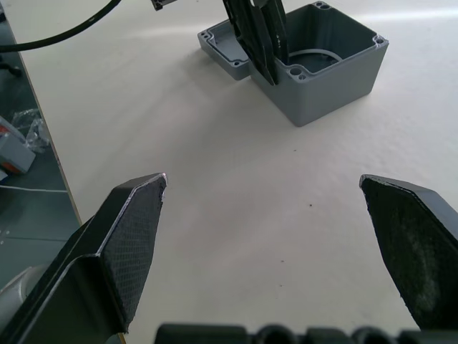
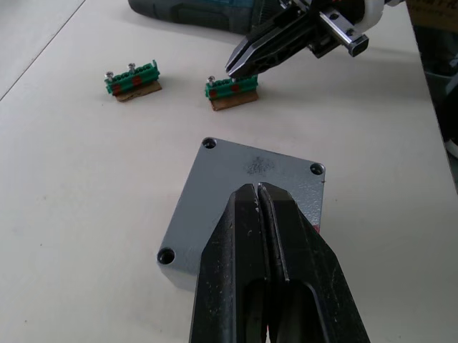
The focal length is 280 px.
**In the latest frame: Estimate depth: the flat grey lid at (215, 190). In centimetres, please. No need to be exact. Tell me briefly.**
15 centimetres or so.

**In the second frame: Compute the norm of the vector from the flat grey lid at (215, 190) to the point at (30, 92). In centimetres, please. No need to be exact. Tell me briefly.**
It's about 22 centimetres.

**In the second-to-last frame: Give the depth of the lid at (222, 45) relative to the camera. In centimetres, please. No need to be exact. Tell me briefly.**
I'd estimate 28 centimetres.

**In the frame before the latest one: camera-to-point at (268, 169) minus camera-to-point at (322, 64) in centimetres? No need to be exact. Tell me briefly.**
Just about -4 centimetres.

